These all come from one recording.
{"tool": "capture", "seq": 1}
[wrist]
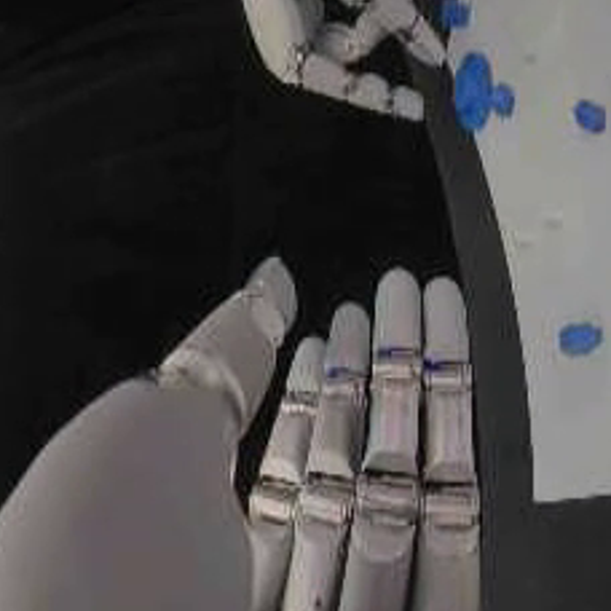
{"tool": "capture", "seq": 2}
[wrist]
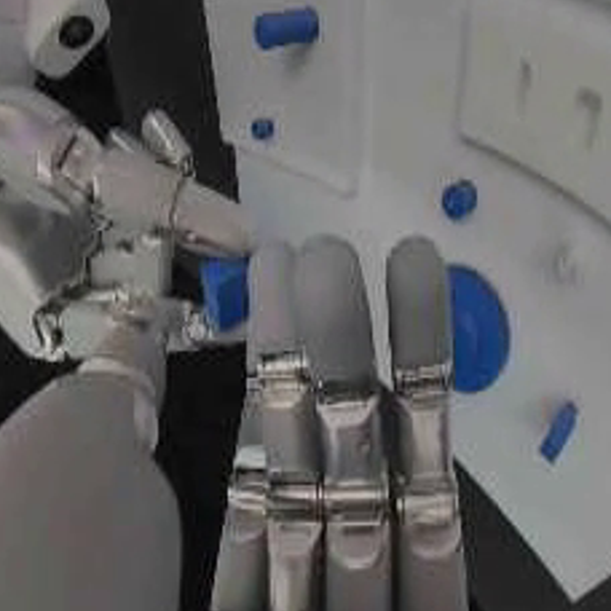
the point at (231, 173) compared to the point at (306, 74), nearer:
The point at (306, 74).
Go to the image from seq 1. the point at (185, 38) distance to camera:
1197 mm.
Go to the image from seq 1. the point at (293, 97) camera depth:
976 mm.
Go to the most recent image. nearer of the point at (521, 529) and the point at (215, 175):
The point at (521, 529).
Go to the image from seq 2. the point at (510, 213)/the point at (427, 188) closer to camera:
The point at (510, 213).
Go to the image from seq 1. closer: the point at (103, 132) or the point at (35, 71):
The point at (103, 132).
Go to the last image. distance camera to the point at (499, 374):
188 mm.
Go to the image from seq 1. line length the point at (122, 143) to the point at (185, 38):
434 mm.
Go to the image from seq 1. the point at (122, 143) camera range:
1027 mm.
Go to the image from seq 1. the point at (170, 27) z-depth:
1245 mm.
